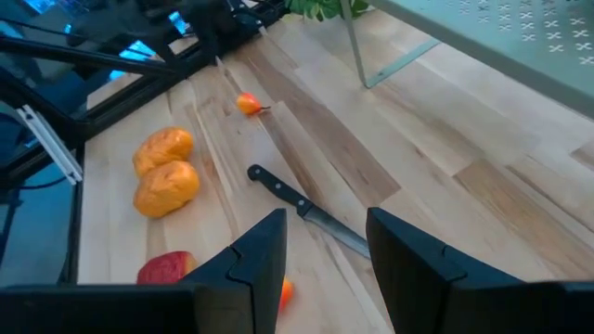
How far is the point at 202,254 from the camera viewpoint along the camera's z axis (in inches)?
13.68

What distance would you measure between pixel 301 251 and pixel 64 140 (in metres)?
0.535

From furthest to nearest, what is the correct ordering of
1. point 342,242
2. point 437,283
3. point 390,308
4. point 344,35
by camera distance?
point 344,35
point 342,242
point 390,308
point 437,283

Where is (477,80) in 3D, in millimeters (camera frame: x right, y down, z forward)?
(207, -104, 354)

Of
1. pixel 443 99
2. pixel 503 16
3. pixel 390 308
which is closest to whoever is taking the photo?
pixel 390 308

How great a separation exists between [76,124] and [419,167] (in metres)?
0.616

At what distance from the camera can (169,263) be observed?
0.296 meters

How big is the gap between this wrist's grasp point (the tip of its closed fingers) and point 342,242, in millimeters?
200

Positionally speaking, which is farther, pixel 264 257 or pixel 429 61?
pixel 429 61

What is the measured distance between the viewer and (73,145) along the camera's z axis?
57.4 centimetres

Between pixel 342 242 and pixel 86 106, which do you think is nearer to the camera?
pixel 342 242

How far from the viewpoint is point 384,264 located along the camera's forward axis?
0.088 metres

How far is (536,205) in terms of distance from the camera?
25.9 cm

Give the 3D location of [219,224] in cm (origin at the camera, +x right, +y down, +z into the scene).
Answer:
(-10.1, 6.9, 36.3)

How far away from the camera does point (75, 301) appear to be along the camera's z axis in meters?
0.035

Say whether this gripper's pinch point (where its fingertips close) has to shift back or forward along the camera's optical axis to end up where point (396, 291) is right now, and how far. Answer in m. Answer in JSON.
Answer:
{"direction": "back", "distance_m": 0.028}

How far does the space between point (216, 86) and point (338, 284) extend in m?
0.412

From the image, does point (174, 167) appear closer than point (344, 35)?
Yes

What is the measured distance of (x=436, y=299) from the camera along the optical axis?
6.2 centimetres

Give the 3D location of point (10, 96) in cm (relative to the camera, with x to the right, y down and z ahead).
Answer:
(-48.3, -11.9, 49.2)

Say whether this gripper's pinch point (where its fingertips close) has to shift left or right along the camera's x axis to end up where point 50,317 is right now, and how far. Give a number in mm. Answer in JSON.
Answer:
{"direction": "left", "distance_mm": 41}

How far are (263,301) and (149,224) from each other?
393 mm

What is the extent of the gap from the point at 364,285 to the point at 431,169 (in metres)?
0.136

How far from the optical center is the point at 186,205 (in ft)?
1.313

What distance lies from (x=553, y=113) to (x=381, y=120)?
0.170 metres

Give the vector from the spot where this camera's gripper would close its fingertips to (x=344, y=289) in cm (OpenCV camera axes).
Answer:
(2.8, 9.2, 16.5)

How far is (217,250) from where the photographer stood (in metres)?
0.344
